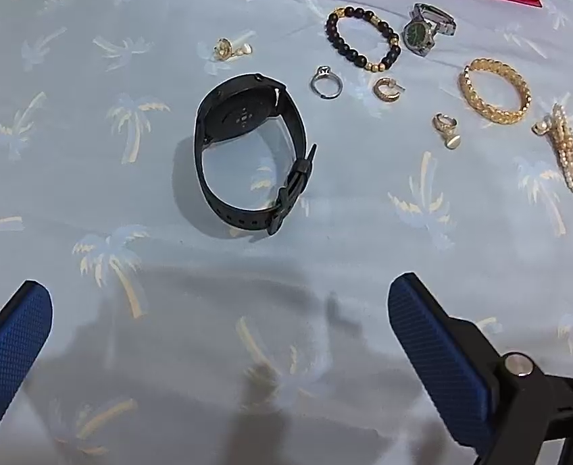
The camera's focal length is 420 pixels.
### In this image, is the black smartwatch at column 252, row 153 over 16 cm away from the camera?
Yes.

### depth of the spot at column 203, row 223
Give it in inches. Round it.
8 in.

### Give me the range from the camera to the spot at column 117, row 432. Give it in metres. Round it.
0.16 m.

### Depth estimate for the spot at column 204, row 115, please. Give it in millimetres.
203 mm.

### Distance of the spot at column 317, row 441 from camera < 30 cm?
Yes.

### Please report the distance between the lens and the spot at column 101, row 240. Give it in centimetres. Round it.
21 cm.

